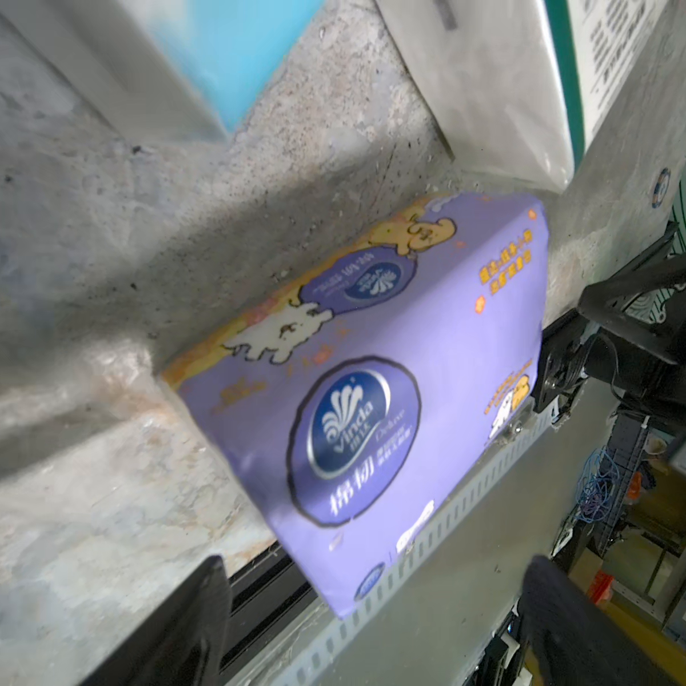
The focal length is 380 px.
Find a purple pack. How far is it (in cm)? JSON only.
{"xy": [351, 394], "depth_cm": 10.2}
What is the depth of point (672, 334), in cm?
22.2
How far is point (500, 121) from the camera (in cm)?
14.0
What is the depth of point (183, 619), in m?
0.072
